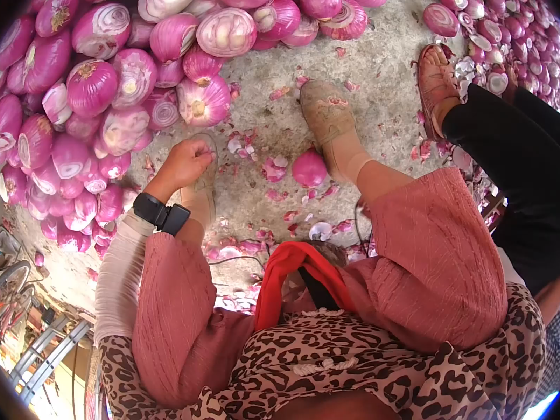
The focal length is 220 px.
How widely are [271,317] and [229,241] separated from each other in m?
0.33

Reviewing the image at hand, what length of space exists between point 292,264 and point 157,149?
1.232 ft

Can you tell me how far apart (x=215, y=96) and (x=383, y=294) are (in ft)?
1.17

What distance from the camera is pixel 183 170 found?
303 millimetres

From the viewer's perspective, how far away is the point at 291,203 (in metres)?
0.54

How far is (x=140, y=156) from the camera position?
41.5cm

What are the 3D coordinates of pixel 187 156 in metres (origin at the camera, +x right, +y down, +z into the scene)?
(-0.149, -0.084, 0.315)

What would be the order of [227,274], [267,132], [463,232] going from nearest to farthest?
[463,232] → [267,132] → [227,274]

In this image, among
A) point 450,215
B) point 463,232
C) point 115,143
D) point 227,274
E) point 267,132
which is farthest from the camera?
point 227,274

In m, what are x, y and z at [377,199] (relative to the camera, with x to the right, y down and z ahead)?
(0.128, -0.013, 0.263)

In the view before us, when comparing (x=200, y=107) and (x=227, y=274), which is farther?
(x=227, y=274)

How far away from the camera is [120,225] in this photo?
0.828 ft

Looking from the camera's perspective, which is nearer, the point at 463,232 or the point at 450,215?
the point at 463,232

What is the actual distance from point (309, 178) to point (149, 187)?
0.30 meters

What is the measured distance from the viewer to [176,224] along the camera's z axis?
1.012 feet

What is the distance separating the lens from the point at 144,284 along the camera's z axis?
8.01 inches

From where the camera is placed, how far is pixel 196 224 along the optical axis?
15.53 inches

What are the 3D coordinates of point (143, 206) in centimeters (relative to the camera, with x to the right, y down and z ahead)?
(-19.7, -0.4, 26.7)

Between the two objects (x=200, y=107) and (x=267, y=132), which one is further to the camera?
(x=267, y=132)

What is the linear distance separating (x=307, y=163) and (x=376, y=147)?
19.1 cm

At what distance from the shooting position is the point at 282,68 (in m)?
0.34

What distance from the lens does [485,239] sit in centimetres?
11.5

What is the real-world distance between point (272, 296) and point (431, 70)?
0.55 metres
